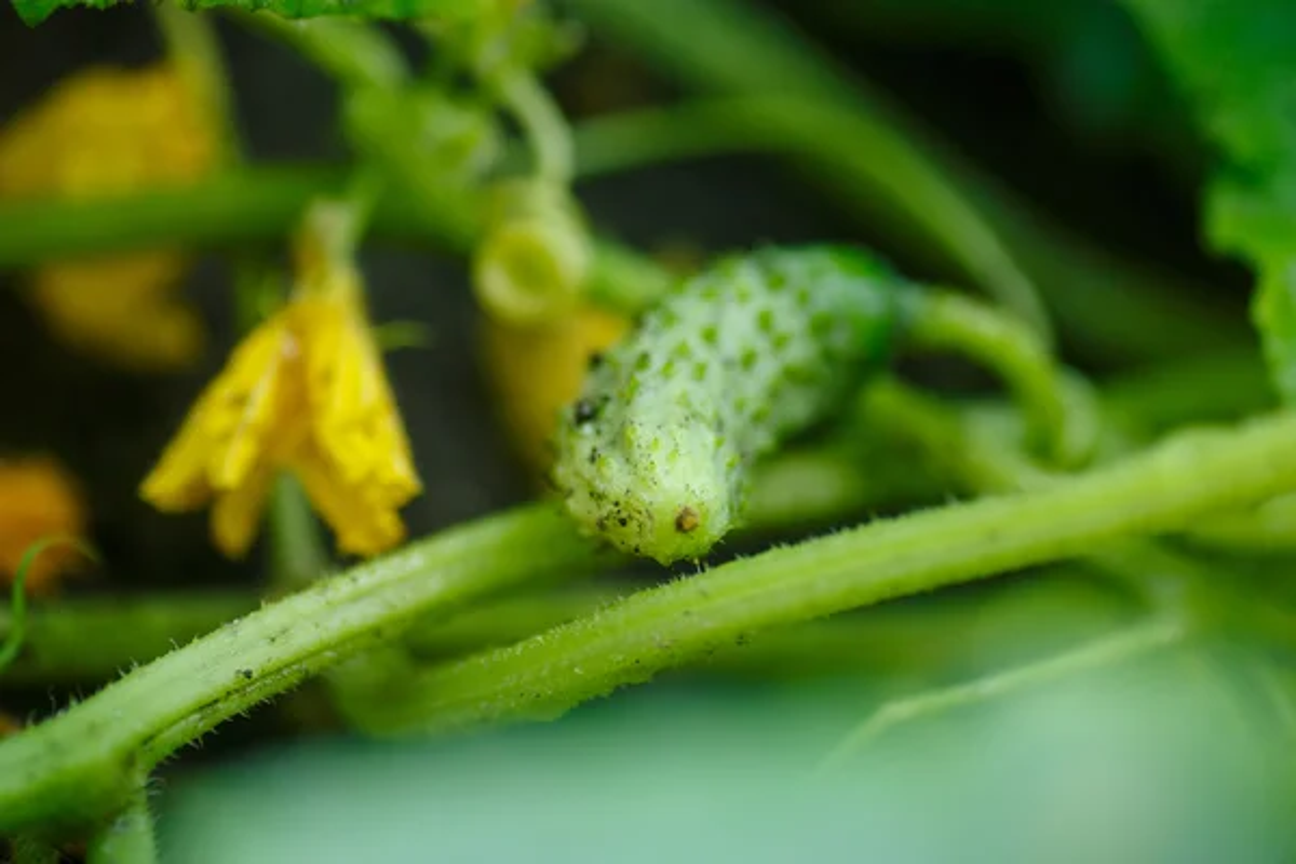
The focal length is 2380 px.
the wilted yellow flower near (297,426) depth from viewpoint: 32 cm
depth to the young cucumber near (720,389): 30 cm
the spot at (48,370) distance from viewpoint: 42 cm
